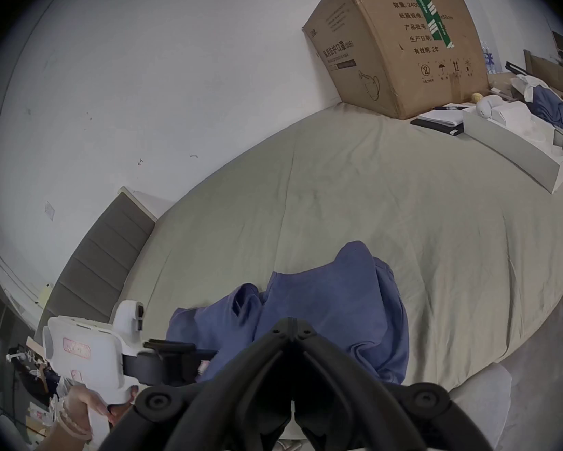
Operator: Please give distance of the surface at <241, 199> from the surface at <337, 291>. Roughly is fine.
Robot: about 46 centimetres
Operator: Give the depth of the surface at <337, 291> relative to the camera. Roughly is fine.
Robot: about 21 centimetres
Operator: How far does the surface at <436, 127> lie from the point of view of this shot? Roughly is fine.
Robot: about 36 centimetres
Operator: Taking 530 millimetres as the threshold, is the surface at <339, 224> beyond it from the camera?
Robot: no
